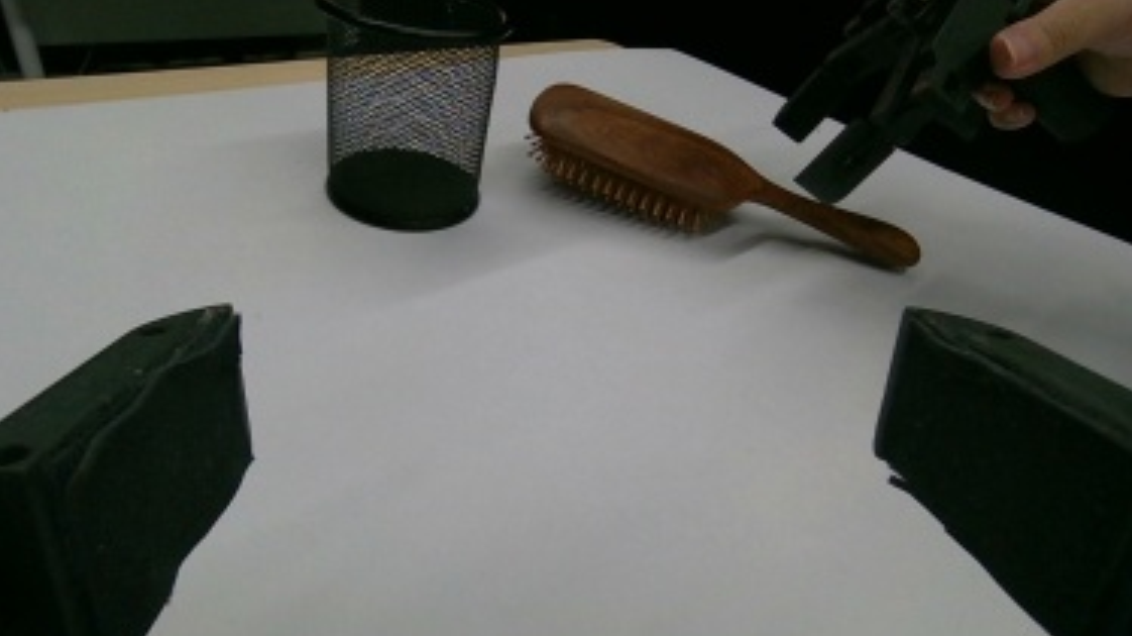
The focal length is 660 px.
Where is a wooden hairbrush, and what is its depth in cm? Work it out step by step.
Location: (625, 155)
Edge pixels: (706, 229), (736, 156)
Apparent size = sqrt((736 - 706)^2 + (229 - 156)^2) = 79 px
Actual size: about 4.4 cm
Distance = focal length * actual size / apparent size = 660 * 4.4 / 79 = 36.8 cm
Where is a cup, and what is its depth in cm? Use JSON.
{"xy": [419, 34], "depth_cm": 27.1}
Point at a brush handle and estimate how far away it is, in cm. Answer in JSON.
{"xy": [858, 231], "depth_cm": 38.3}
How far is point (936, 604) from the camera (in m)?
0.215
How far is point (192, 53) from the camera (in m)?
1.588
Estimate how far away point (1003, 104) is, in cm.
31.0
